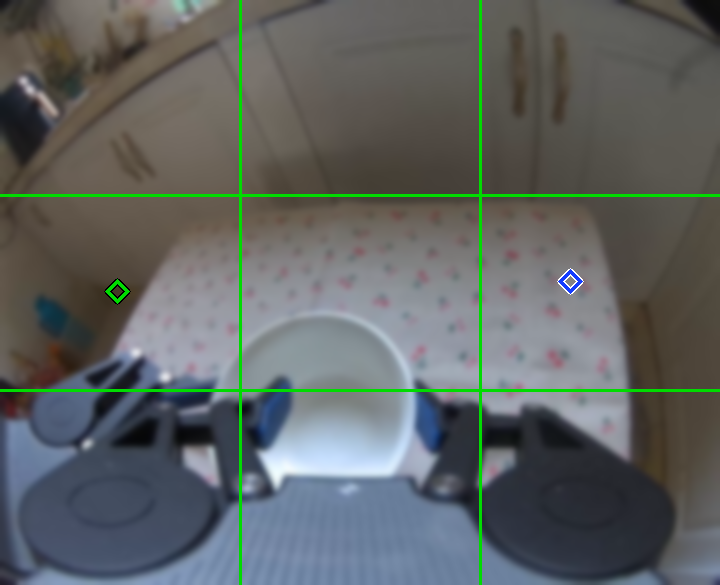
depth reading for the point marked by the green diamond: 1341mm
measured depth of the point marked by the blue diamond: 248mm
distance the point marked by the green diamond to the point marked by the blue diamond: 1709mm
